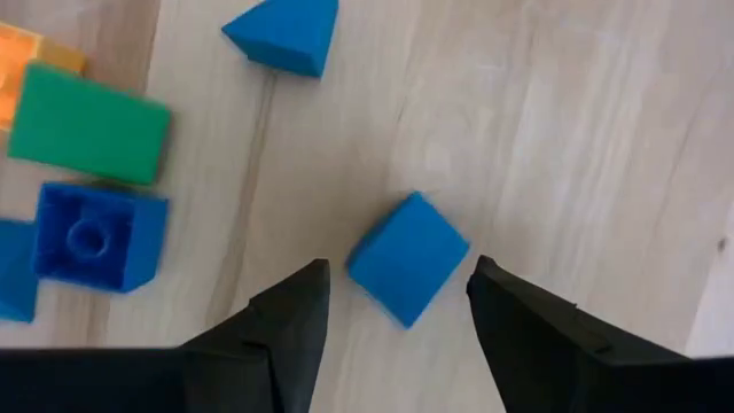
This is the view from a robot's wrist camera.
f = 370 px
Question: As seen in the frame, on which horizontal side of the blue wedge are the fingertips?
Answer: Right.

Question: Toward the green block at (x=86, y=124) in the image: is the blue wedge moved up or down?
Answer: Down.

Question: To put the blue studded brick at (x=98, y=234) where the blue cube at (x=407, y=258) is, should it go right or left in the photo?
Answer: Right.

